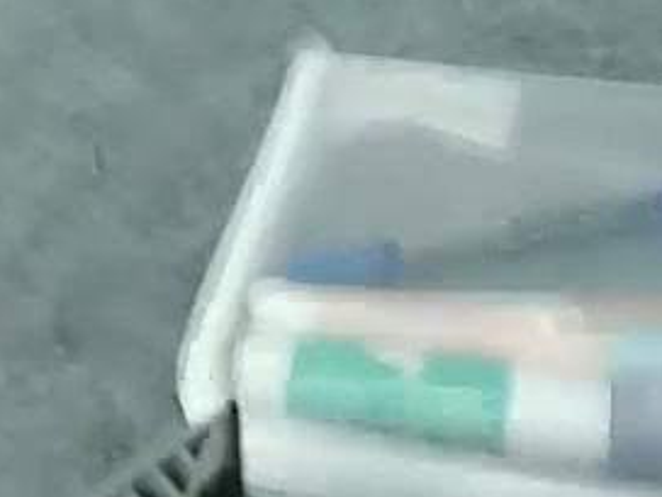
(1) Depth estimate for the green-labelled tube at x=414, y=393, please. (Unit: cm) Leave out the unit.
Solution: 20.6
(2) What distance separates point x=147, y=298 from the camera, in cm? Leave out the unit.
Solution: 25.9
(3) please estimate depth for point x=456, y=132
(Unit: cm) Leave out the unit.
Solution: 27.7
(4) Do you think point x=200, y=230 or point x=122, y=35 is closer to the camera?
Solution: point x=200, y=230
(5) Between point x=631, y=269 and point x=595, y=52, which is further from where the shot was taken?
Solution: point x=595, y=52
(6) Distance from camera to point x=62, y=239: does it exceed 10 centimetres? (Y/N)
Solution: Y
